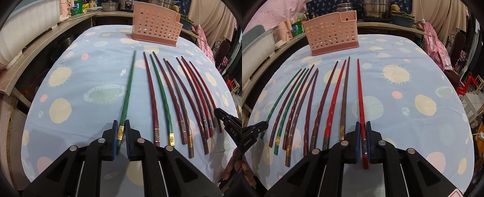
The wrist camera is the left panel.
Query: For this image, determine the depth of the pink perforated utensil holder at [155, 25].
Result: Around 22.4 centimetres.
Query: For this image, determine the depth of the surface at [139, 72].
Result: Around 18.5 centimetres.
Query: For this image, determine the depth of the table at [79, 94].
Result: Around 15.3 centimetres.
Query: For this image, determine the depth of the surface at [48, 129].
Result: Around 11.5 centimetres.
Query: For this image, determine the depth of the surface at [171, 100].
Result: Around 15.3 centimetres.
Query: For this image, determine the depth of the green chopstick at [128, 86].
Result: Around 16.5 centimetres.
